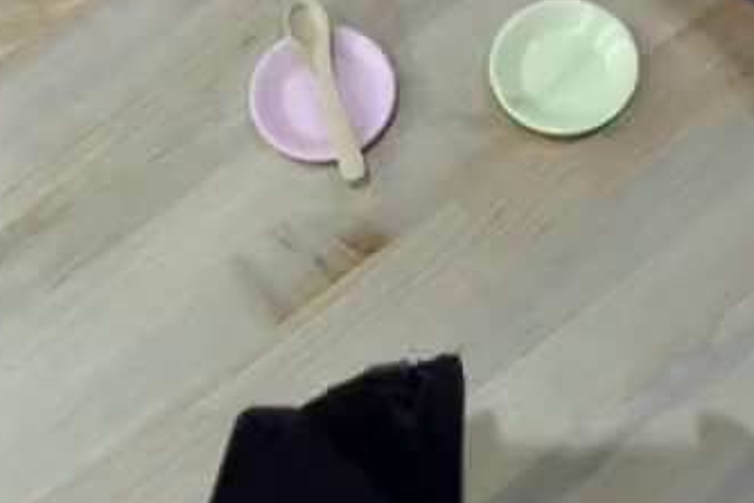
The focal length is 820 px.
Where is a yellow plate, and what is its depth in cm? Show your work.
Position in the image: (565, 48)
Opposite edges: (491, 67), (637, 67)
Size in the image = 637 − 491 = 146 px
Physical size ≈ 7.8 cm
Distance from the camera = focal length × physical size ÷ size in the image = 820 × 7.8 ÷ 146 = 43.8 cm
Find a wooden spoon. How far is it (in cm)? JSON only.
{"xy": [308, 23], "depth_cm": 46.2}
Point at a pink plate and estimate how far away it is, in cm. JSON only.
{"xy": [283, 93], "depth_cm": 45.0}
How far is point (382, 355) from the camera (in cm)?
42.1
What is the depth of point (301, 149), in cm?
43.9
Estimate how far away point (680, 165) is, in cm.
43.5
